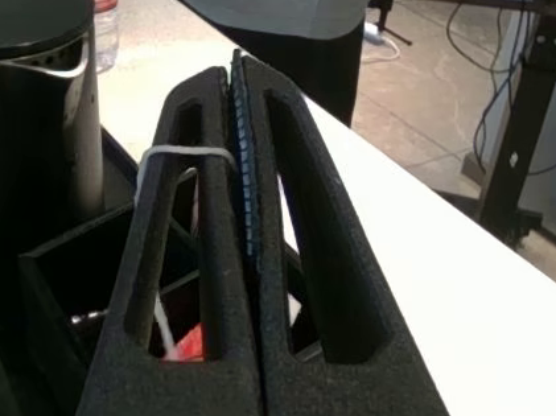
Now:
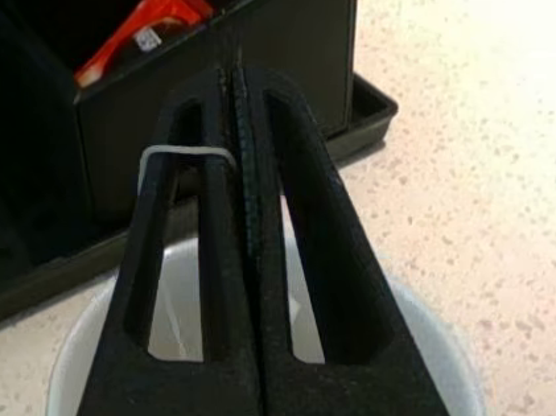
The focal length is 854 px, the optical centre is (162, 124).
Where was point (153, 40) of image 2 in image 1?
hidden
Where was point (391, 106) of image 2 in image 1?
out of view
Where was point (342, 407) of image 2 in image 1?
on the gripper
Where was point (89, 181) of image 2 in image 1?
out of view
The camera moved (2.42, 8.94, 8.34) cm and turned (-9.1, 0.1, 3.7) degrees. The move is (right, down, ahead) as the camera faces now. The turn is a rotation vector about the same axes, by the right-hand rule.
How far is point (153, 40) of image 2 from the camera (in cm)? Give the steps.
In image 1: hidden, so can't triangulate
Depth: about 34.2 cm
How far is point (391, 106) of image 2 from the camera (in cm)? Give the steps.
In image 1: out of view, so can't triangulate
Depth: about 36.6 cm
